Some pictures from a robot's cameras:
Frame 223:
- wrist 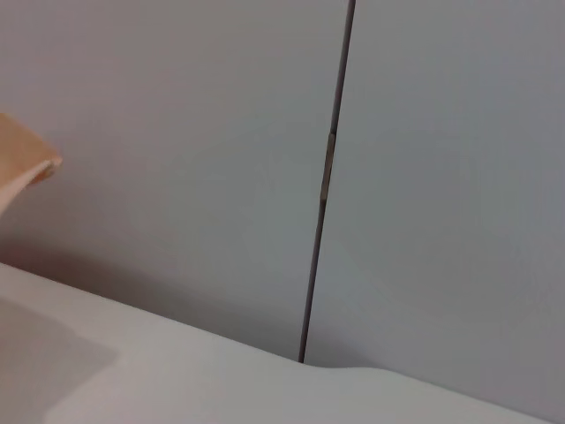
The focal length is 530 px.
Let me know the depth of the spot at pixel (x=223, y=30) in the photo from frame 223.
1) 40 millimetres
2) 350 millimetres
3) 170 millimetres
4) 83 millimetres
2) 350 millimetres
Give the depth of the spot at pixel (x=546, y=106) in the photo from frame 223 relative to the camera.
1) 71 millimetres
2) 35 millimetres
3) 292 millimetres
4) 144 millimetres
3) 292 millimetres
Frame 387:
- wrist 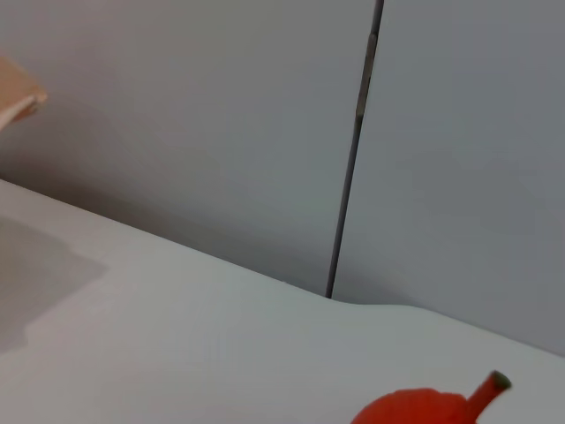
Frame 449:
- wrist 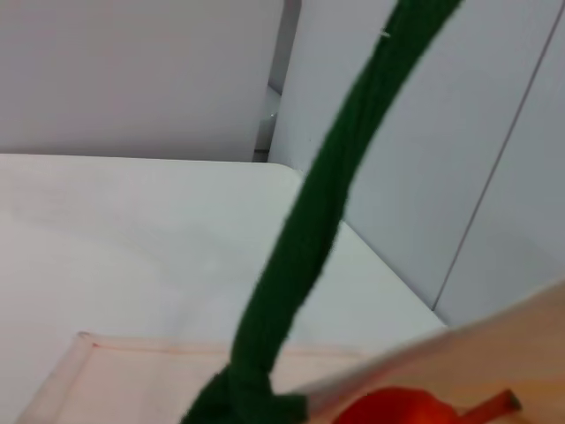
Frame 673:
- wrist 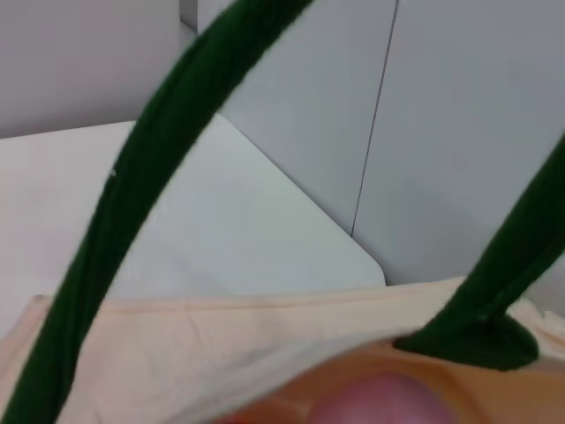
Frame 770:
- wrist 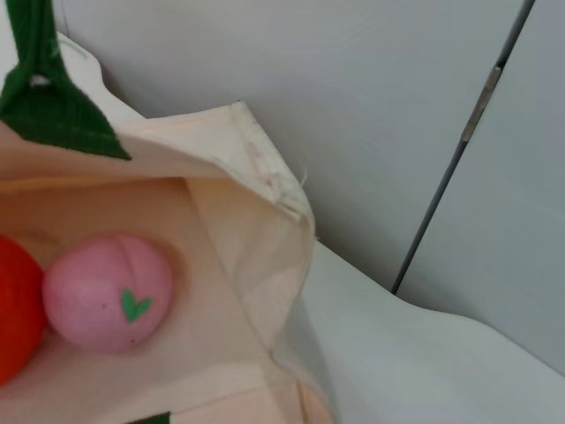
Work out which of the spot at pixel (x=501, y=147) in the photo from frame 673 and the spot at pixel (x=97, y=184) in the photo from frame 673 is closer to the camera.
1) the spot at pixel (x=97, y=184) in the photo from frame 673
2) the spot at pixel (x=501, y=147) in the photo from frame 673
2) the spot at pixel (x=501, y=147) in the photo from frame 673
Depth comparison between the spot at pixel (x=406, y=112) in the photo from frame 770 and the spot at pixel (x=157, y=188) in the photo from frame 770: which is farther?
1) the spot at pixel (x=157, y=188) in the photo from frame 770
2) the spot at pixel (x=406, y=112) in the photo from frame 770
1) the spot at pixel (x=157, y=188) in the photo from frame 770
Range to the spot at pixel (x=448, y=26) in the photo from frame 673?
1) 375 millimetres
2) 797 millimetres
1) 375 millimetres
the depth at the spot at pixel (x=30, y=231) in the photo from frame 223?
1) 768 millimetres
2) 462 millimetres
2) 462 millimetres
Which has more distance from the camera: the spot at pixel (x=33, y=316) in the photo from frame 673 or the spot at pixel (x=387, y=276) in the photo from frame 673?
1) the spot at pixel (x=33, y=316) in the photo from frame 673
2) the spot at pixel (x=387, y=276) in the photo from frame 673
2) the spot at pixel (x=387, y=276) in the photo from frame 673
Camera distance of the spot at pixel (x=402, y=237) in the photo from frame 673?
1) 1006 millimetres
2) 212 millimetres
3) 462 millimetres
3) 462 millimetres
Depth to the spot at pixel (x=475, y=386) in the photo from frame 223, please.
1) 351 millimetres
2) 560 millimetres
1) 351 millimetres
